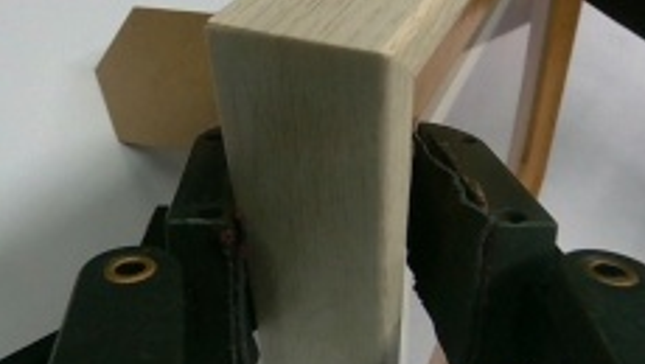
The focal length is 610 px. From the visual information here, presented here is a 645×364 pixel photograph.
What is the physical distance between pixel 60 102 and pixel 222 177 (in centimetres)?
21.0

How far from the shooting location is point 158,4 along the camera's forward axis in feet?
1.091

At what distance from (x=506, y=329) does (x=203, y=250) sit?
4.0 cm

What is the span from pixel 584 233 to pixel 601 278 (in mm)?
290

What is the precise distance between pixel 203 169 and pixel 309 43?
0.032 m

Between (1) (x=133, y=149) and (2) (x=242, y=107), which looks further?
(1) (x=133, y=149)

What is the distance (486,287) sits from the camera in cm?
7.8

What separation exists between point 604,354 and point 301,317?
4.2 centimetres

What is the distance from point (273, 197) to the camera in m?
0.082

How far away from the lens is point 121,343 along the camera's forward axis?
6.0 cm

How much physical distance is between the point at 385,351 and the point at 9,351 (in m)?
0.164

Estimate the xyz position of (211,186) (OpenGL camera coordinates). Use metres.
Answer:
(-0.016, -0.001, -0.086)

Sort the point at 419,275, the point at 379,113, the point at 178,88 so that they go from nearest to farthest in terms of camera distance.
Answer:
the point at 379,113 < the point at 419,275 < the point at 178,88

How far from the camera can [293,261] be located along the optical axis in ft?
0.282

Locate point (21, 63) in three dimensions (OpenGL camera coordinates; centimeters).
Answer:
(-14.2, 5.6, -27.4)

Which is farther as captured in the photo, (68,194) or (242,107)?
(68,194)

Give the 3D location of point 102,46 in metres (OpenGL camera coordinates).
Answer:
(-0.112, 0.069, -0.298)

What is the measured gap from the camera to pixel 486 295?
79 millimetres

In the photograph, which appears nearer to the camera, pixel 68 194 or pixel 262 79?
pixel 262 79

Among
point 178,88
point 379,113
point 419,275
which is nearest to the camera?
point 379,113

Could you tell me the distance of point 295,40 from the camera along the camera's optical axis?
2.69 inches

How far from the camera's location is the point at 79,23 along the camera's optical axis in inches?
11.91

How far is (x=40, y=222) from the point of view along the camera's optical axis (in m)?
0.231
